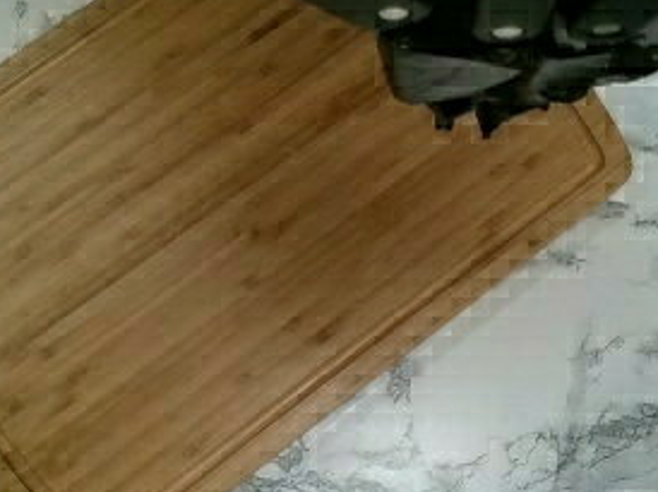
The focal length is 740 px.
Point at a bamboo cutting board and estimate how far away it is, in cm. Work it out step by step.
Location: (214, 248)
Endpoints: (77, 15), (364, 385)
Size in the image = sqrt((364 - 77)**2 + (385 - 15)**2) = 468 px
True size ~ 29.4 cm
Depth = focal length * true size / size in the image = 740 * 29.4 / 468 = 46.5 cm
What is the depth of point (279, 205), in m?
0.44
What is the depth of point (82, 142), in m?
0.45
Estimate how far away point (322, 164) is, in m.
0.44
